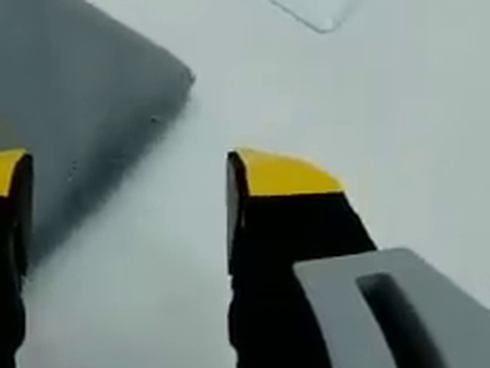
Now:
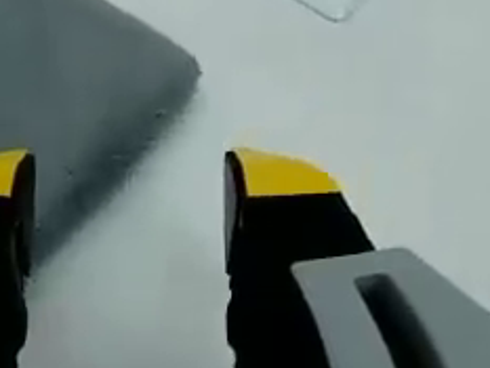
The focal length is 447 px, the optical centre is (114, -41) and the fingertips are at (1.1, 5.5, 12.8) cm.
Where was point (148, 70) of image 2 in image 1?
[145, 78]
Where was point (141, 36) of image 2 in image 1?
[139, 47]
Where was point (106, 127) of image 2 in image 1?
[104, 131]
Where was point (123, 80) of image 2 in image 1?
[120, 88]
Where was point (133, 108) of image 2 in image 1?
[130, 113]
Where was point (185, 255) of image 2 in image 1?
[180, 257]
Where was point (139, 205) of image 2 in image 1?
[135, 207]
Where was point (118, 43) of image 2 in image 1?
[116, 53]
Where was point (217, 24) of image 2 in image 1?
[211, 34]
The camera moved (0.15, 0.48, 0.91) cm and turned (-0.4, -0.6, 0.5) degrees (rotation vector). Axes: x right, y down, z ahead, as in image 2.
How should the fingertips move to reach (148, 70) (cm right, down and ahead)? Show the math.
Same point in image 1: (145, 78)
Lens distortion: small
With the camera's turn undone = (145, 78) rotated by (0.4, 0.6, -0.5) degrees = (151, 74)
Shift in y = 74 - 70 = 4 px, too small to triangulate
Depth ≈ 20.8 cm
Right of the camera = (x - centre x) × depth / focal length = (148 - 114) × 20.8 / 447 = 1.6 cm
Down from the camera = (y - centre y) × depth / focal length = (70 - (-41)) × 20.8 / 447 = 5.2 cm
From the fingertips = (right, down, depth) - fingertips = (1.6, 5.2, 20.8) - (1.1, 5.5, 12.8) = (0.5, -0.3, 8.0) cm
Is that point where the fingertips would close? no
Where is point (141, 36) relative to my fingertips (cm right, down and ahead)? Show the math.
Same point in image 1: (139, 47)
Lens distortion: small
With the camera's turn undone = (139, 47) rotated by (0.4, 0.6, -0.5) degrees = (144, 44)
Shift in y = 44 - 36 = 8 px, too small to triangulate
Depth ≈ 22.2 cm
Right of the camera = (x - centre x) × depth / focal length = (141 - 114) × 22.2 / 447 = 1.3 cm
Down from the camera = (y - centre y) × depth / focal length = (36 - (-41)) × 22.2 / 447 = 3.8 cm
From the fingertips = (right, down, depth) - fingertips = (1.3, 3.8, 22.2) - (1.1, 5.5, 12.8) = (0.2, -1.7, 9.4) cm
Is that point where the fingertips would close? no
